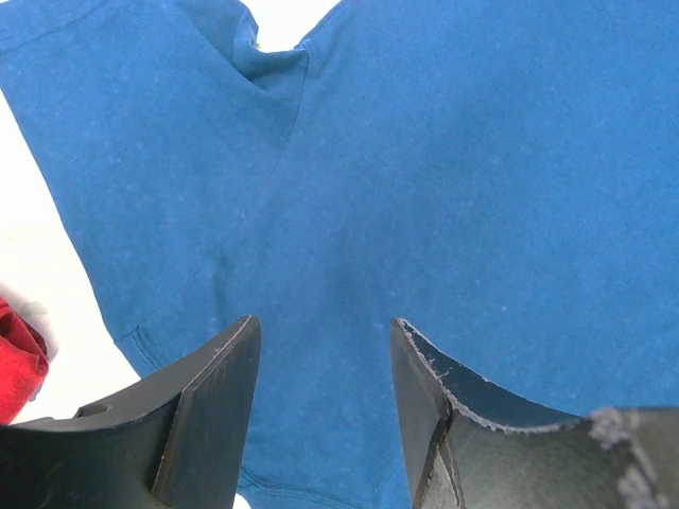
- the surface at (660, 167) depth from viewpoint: 25.6 cm
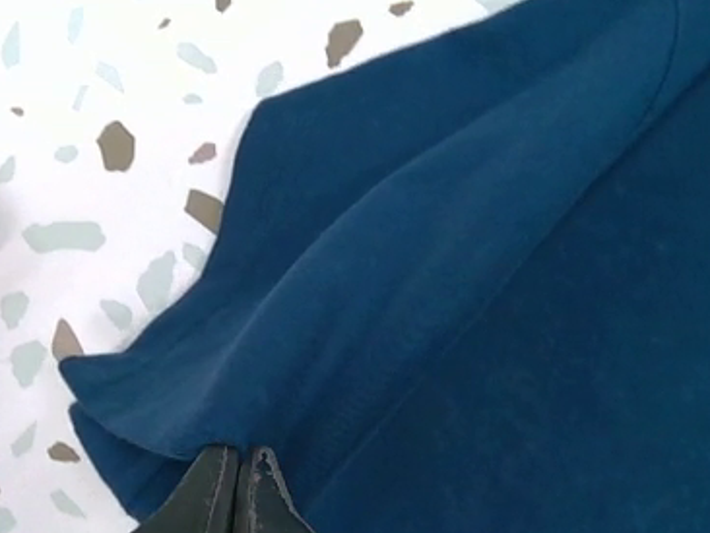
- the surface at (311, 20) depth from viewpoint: 28.3 cm
